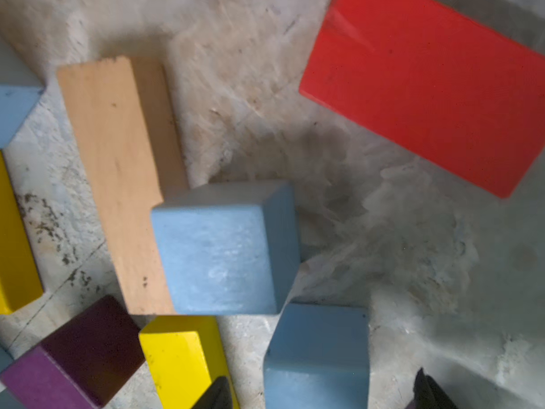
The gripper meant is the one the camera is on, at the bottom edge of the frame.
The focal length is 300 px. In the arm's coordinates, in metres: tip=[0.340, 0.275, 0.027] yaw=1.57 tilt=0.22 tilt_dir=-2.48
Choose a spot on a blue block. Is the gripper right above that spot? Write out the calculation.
Blue block: at (316, 360)
Going straight down, the gripper lands at: (317, 393)
Offset right in the image ≈ 0.000 m
Offset up in the image ≈ 0.017 m
Image right, in the arm's axes = (cos(yaw), sin(yaw)) = (cos(1.57), sin(1.57)) = (0.001, 1.000)
Image up, in the arm's axes = (-sin(yaw), cos(yaw)) = (-1.000, 0.001)
Move = offset right * image right + offset up * image up = 0.000 * (0.001, 1.000) + 0.017 * (-1.000, 0.001) = (-0.017, 0.000) m
New position = tip + move = (0.340, 0.275) + (-0.017, 0.000) = (0.323, 0.275) m
Length of the move = sqrt((-0.017)^2 + 0.000^2) = 0.017 m
Lined up (within 0.02 m)? 0.017 < 0.02, so yes
